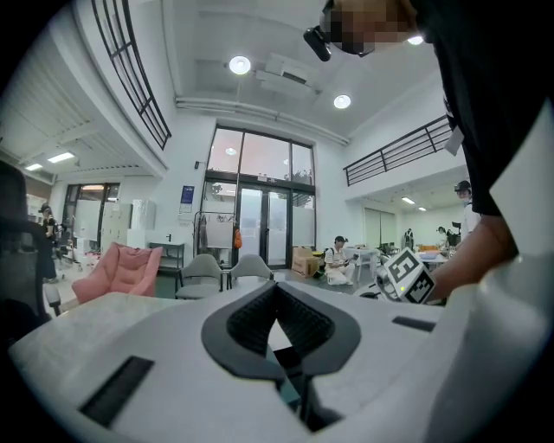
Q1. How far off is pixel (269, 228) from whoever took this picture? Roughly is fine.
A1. I'd estimate 384 centimetres.

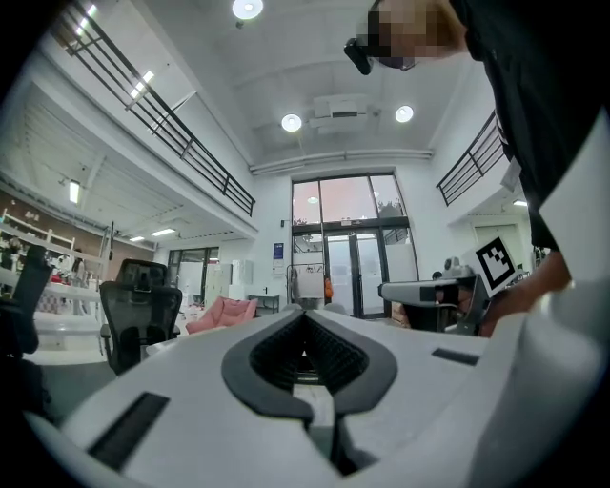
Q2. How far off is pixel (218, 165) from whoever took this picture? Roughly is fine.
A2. I'd estimate 288 centimetres.

